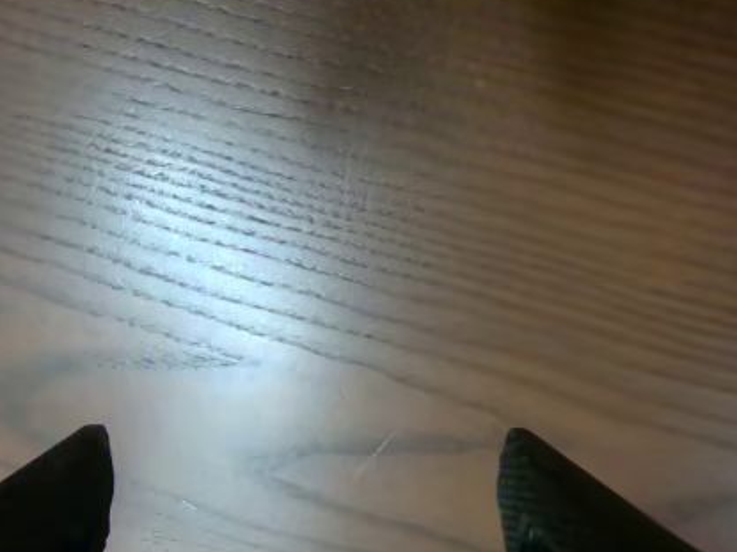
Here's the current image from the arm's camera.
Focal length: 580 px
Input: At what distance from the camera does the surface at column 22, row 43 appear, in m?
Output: Its depth is about 0.13 m.
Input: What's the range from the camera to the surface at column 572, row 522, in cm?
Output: I'd say 7 cm.
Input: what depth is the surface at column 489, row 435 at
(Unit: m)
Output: It's roughly 0.20 m from the lens.
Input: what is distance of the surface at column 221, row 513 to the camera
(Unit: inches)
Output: The depth is 9 in.
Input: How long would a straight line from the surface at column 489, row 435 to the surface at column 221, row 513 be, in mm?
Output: It comes to 107 mm.
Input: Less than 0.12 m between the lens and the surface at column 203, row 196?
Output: No.
